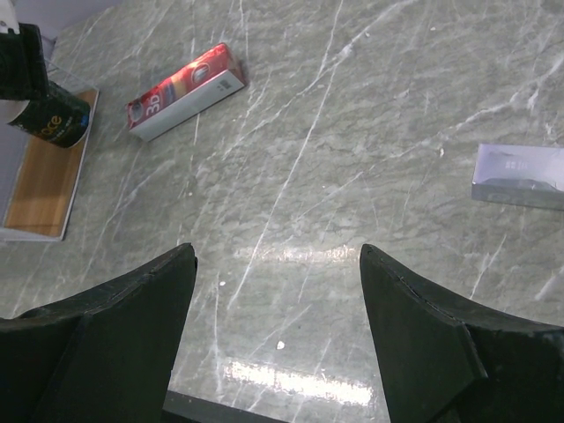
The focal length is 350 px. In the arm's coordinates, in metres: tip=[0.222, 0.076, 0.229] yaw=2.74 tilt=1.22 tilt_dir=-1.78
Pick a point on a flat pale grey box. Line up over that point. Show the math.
Flat pale grey box: at (520, 174)
Going straight down, the gripper lands at: (390, 288)
Error right in the image: about 0.118 m
Error up in the image: about 0.082 m
Image right, in the arm's axes = (cos(yaw), sin(yaw)) = (cos(2.74), sin(2.74)) = (-0.920, 0.391)
Image up, in the arm's axes = (-sin(yaw), cos(yaw)) = (-0.391, -0.920)
Move = error right * image right + error up * image up = 0.118 * (-0.920, 0.391) + 0.082 * (-0.391, -0.920) = (-0.141, -0.029) m
New position = tip + move = (0.222, 0.076) + (-0.141, -0.029) = (0.081, 0.047) m
Length of the move = sqrt((-0.141)^2 + (-0.029)^2) = 0.144 m
Lined up to begin with (within 0.02 m)? 0.144 >= 0.02, so no
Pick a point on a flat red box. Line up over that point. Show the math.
Flat red box: at (185, 89)
Going straight down, the gripper lands at: (390, 288)
Error right in the image: about -0.257 m
Error up in the image: about 0.285 m
Image right, in the arm's axes = (cos(yaw), sin(yaw)) = (cos(2.74), sin(2.74)) = (-0.920, 0.391)
Image up, in the arm's axes = (-sin(yaw), cos(yaw)) = (-0.391, -0.920)
Move = error right * image right + error up * image up = -0.257 * (-0.920, 0.391) + 0.285 * (-0.391, -0.920) = (0.125, -0.363) m
New position = tip + move = (0.222, 0.076) + (0.125, -0.363) = (0.347, -0.287) m
Length of the move = sqrt(0.125^2 + (-0.363)^2) = 0.384 m
Lined up to begin with (within 0.02 m)? 0.384 >= 0.02, so no
